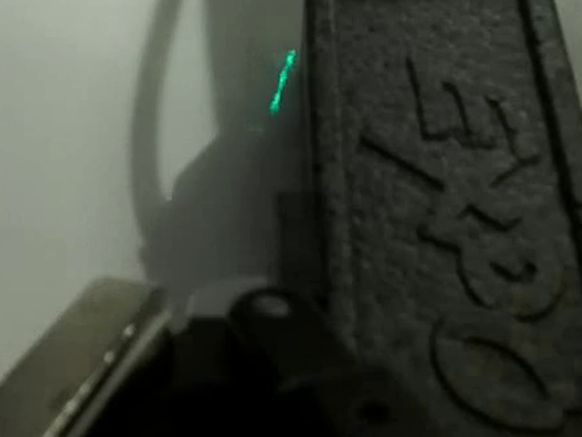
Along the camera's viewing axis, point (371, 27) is 18 cm out.
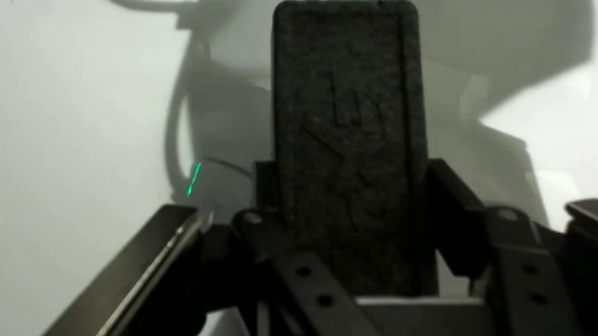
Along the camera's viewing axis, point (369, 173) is 16 cm out.
